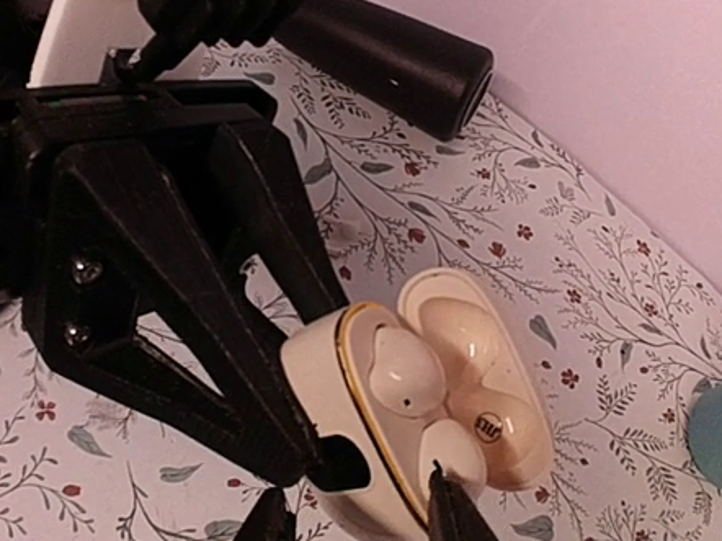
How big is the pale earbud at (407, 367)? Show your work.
Physical size ≈ 1.6 cm
Opposite edges: (407, 330), (407, 417)
Size in pixels = 417 − 330 = 87 px
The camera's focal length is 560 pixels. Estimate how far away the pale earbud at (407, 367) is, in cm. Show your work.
Distance from the camera = focal length × physical size ÷ size in pixels = 560 × 1.6 ÷ 87 = 10.3 cm
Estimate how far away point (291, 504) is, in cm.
30.7
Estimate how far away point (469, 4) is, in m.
0.568
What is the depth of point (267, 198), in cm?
13.0
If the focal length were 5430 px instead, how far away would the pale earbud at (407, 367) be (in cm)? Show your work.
Distance from the camera = focal length × physical size ÷ size in pixels = 5430 × 1.6 ÷ 87 = 99.9 cm
